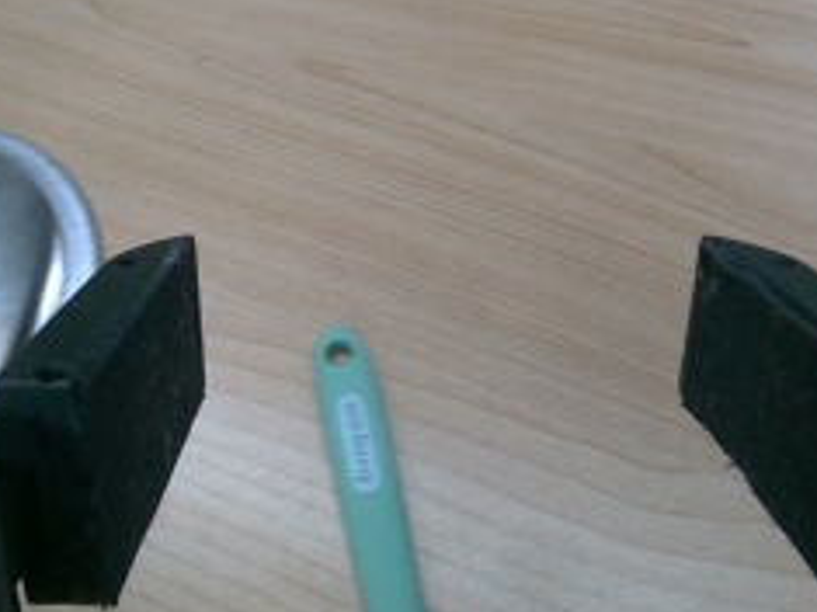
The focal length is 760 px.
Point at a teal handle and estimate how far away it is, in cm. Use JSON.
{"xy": [349, 398], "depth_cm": 18.7}
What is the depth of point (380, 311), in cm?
20.7
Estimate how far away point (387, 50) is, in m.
0.264
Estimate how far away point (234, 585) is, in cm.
16.9
